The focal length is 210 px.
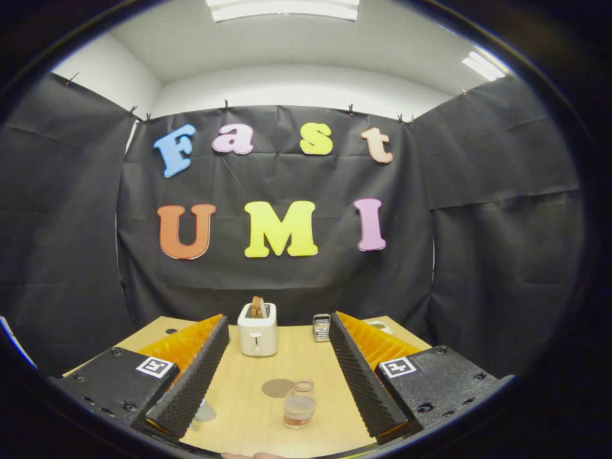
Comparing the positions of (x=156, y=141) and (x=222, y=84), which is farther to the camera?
(x=222, y=84)

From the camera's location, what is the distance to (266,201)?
3.174ft

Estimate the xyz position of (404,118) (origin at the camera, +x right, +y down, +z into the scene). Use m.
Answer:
(0.764, -0.943, 1.216)

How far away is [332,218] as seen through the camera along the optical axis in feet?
3.253

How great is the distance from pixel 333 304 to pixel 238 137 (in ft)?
3.627

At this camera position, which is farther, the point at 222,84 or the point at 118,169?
the point at 222,84

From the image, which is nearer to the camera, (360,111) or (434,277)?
(434,277)

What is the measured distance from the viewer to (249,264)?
35.33 inches

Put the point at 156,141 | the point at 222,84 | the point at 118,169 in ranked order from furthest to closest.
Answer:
the point at 222,84 > the point at 156,141 > the point at 118,169

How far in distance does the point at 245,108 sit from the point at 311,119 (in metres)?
0.414

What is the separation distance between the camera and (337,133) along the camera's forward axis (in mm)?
1098

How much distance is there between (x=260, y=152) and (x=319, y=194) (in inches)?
15.55

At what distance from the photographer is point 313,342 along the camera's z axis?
0.643 meters

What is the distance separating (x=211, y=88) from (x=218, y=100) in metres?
0.229

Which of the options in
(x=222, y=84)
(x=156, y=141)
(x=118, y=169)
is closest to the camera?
(x=118, y=169)

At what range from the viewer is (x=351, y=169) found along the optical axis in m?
1.053

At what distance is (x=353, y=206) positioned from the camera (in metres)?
1.017

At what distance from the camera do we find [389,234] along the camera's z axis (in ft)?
3.360

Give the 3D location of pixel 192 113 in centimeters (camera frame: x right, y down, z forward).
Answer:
(-67.9, -85.9, 98.3)

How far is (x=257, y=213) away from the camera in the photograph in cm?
94.6

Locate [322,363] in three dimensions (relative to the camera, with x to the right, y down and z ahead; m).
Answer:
(0.067, 0.457, 0.506)

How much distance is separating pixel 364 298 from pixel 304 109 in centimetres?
126.5

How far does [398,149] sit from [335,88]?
703mm
